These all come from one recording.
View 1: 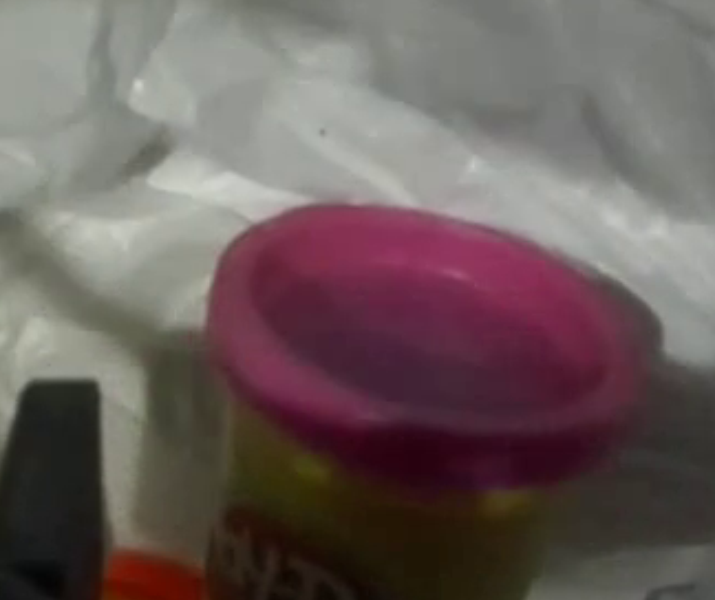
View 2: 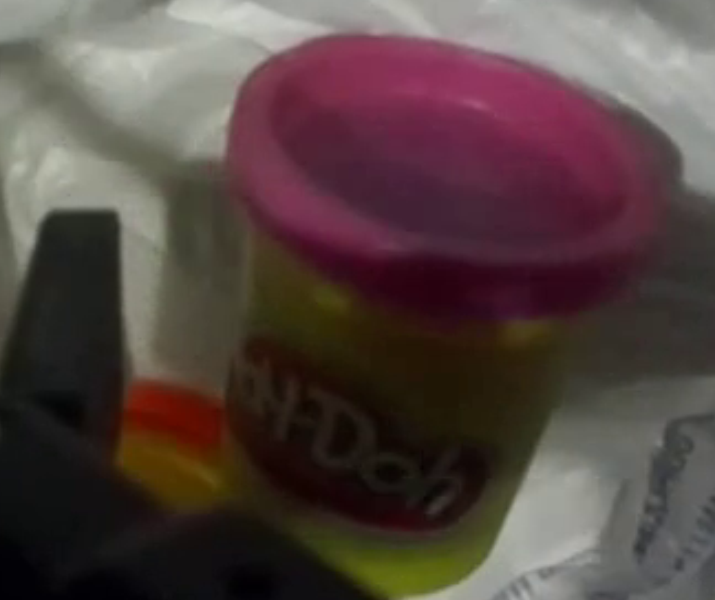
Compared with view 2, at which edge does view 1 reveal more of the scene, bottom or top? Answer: top
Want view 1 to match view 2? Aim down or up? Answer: down
